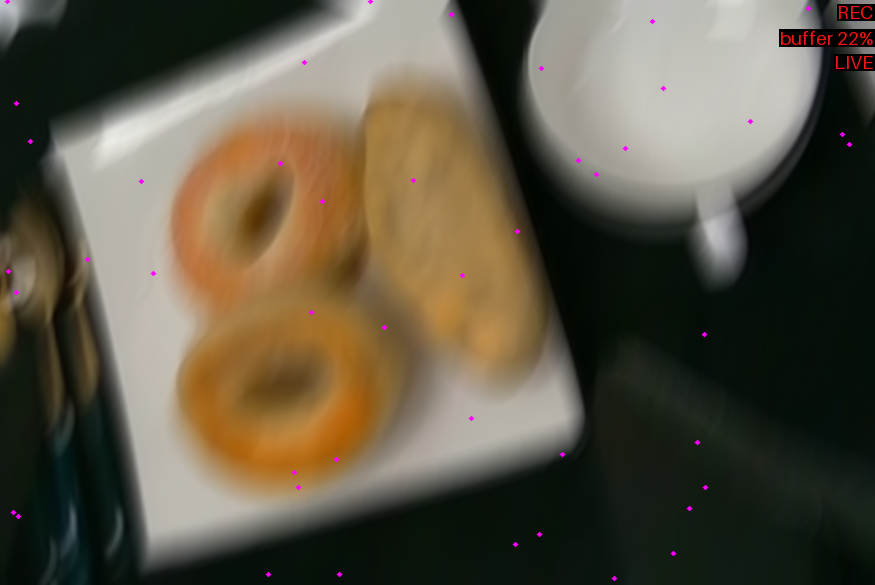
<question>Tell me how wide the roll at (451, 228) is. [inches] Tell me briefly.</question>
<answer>A gripper closing on the roll at (451, 228) needs an opening of about 2.3 inches.</answer>
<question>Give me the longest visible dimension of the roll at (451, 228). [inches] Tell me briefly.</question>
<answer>Along its longest axis, the roll at (451, 228) measures 5.1 inches.</answer>
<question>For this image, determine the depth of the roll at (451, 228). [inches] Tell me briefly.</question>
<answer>Measured from the camera, the roll at (451, 228) is 14.8 inches away.</answer>
